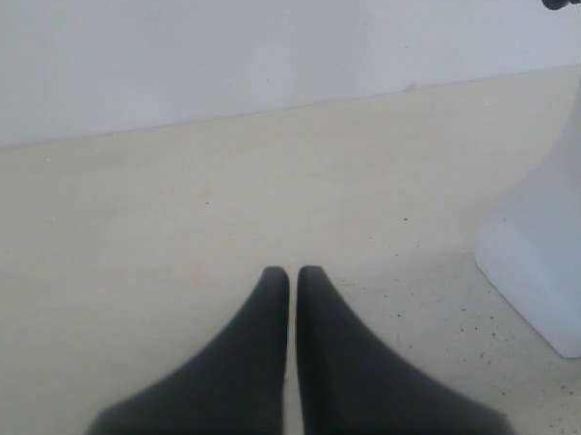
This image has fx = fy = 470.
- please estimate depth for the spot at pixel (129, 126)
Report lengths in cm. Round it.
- 66 cm
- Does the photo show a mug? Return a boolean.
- False
